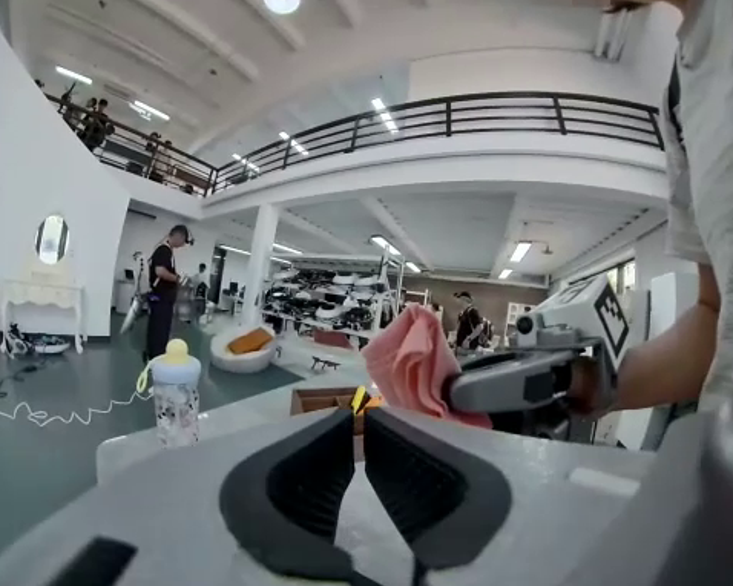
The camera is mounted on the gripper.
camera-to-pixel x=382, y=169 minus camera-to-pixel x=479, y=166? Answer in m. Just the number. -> 0.46
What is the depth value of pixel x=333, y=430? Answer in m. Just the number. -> 0.09
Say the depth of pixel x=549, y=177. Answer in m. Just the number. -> 1.63
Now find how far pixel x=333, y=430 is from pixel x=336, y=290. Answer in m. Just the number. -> 2.72
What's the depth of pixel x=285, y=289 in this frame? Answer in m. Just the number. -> 3.31
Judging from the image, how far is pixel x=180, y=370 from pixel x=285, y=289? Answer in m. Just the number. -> 3.16
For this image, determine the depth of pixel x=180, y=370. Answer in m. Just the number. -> 0.29
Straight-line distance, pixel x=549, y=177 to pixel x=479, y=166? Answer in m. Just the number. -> 0.65
